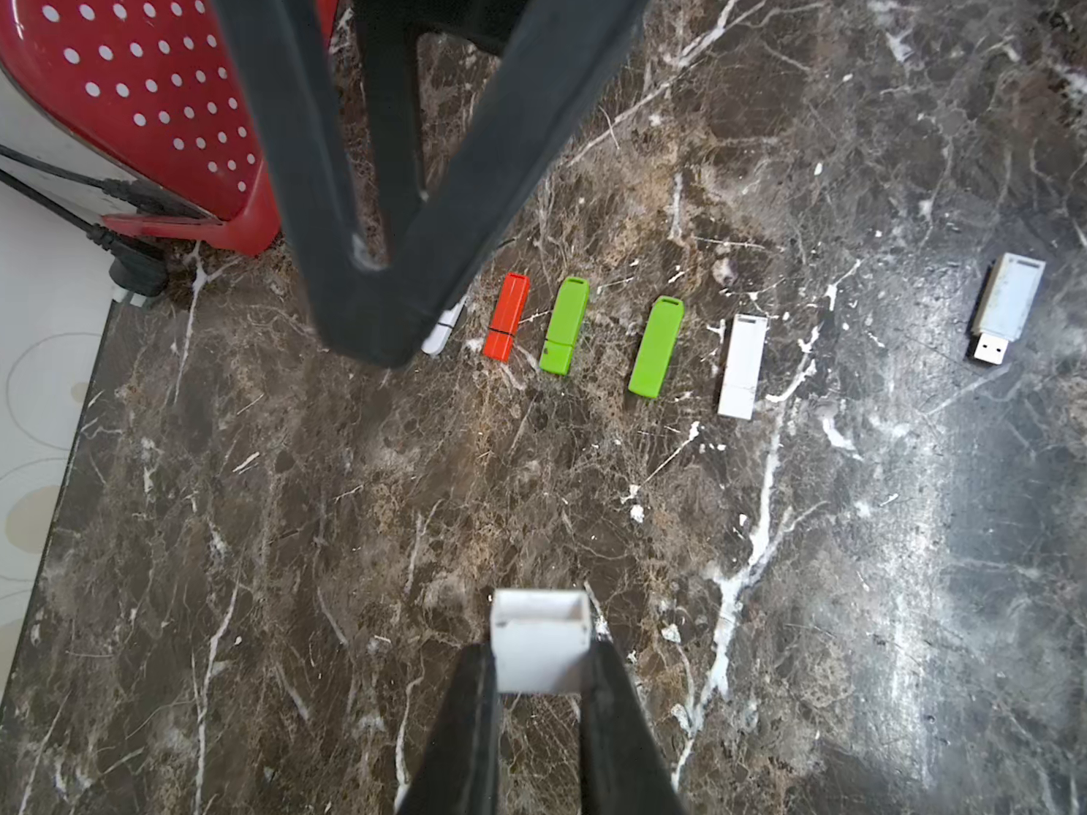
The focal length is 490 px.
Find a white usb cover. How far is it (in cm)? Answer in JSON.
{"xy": [537, 641], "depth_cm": 8.9}
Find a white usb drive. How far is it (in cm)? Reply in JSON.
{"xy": [1002, 309], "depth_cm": 25.0}
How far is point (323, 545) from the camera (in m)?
0.347
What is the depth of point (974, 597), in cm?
24.1
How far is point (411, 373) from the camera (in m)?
0.348
